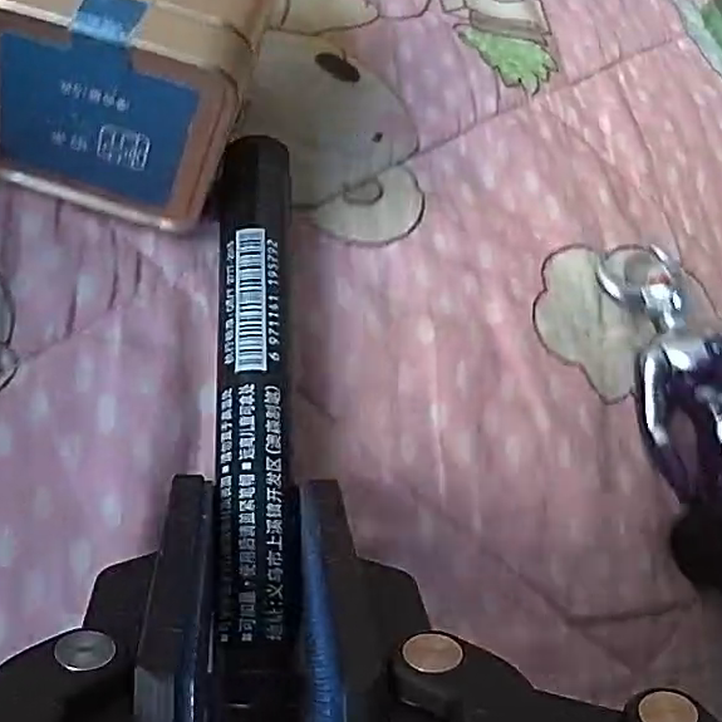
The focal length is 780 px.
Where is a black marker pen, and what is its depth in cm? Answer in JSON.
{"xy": [253, 374], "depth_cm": 13.0}
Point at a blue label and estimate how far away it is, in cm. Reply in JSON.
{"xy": [127, 42], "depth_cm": 11.5}
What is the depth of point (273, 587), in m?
0.108
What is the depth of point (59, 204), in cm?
14.8
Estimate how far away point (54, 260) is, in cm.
14.2
